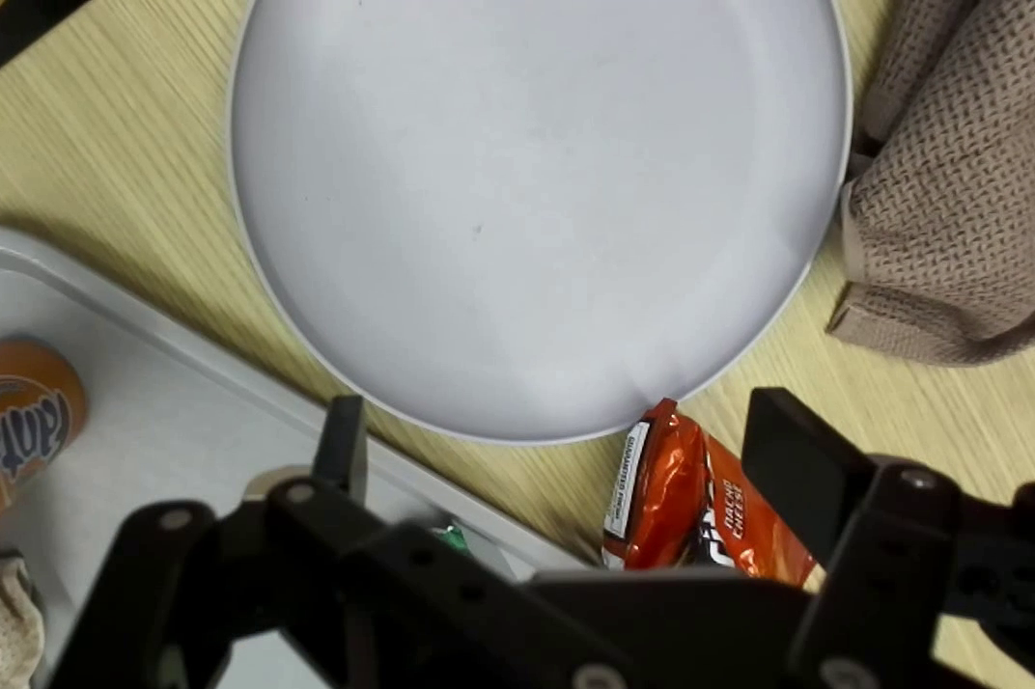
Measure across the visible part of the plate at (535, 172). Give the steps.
Physical size ≈ 25.8 cm
Edge pixels: (240, 221), (827, 221)
Apparent size = 827 − 240 = 587 px
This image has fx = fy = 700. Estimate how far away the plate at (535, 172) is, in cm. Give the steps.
Distance = focal length × physical size / apparent size = 700 × 25.8 / 587 = 30.8 cm
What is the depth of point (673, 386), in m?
0.33
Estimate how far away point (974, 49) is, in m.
0.27
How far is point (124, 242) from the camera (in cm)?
30.6
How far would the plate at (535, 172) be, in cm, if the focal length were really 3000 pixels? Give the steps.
Distance = focal length × physical size / apparent size = 3000 × 25.8 / 587 = 131.9 cm
